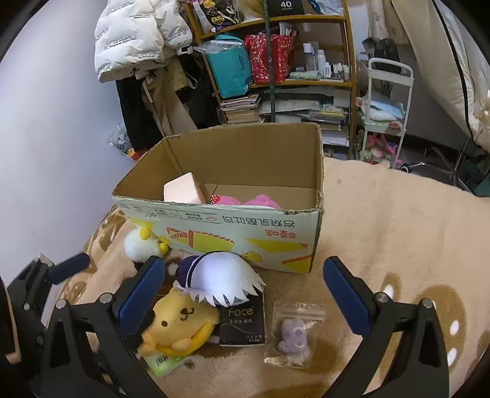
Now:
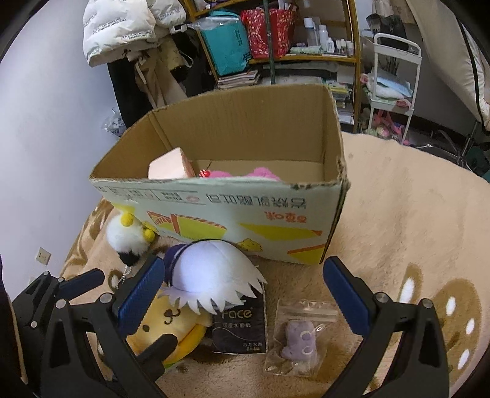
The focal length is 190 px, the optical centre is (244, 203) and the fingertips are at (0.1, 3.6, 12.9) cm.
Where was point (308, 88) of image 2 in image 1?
[303, 125]
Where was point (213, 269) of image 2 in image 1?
[225, 273]
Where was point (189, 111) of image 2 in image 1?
[199, 141]
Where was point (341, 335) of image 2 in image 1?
[329, 332]
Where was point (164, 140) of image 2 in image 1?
[176, 165]
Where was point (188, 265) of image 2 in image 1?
[205, 270]
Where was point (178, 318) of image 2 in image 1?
[192, 316]
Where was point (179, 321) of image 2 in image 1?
[192, 318]
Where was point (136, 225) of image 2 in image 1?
[152, 239]
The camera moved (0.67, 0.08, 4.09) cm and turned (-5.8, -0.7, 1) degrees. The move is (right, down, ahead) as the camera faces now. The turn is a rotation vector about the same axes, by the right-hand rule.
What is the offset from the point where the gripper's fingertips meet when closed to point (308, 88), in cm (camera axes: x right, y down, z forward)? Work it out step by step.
In image 1: (303, 125)
Lens distortion: too large to triangulate
Depth by eye ≈ 15.8 cm
Right of the camera ≈ 6.6 cm
Down from the camera ≈ -11.6 cm
From the fingertips = (right, down, depth) - fingertips = (6.6, -11.6, 15.8) - (0.1, 3.6, 12.9) = (6.5, -15.2, 2.9) cm
If I closed now, would that point be between the fingertips? no
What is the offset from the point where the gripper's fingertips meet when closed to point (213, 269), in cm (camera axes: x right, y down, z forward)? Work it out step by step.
In image 1: (225, 273)
Lens distortion: small
Corrected for the turn = (225, 273) rotated by (5.8, 0.7, -1) degrees = (229, 252)
Parallax in y = 252 - 269 = -17 px
Pixels from centre = 252 - 203 = 49 px
Depth = (focal length · move down - pixels from centre · move ahead) / parallax = (190 · 0.08 - 49 · 4.09) / (-17) = (15.2 - 200.41) / (-17) = -185.21 / (-17) = 10.9 cm
Right of the camera ≈ -1.9 cm
Down from the camera ≈ 4.1 cm
From the fingertips = (right, down, depth) - fingertips = (-1.9, 4.1, 10.9) - (0.1, 3.6, 12.9) = (-2.0, 0.5, -2.0) cm
If I closed now, would that point be between the fingertips? yes
